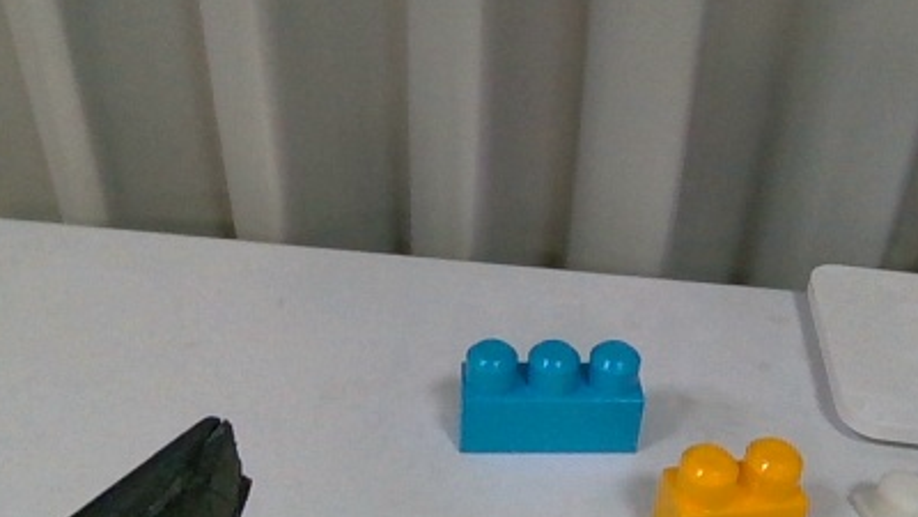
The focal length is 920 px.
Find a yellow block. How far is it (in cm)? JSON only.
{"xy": [733, 504], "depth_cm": 42.5}
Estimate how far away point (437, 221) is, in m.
0.710
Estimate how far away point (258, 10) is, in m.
0.605
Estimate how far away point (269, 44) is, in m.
0.622
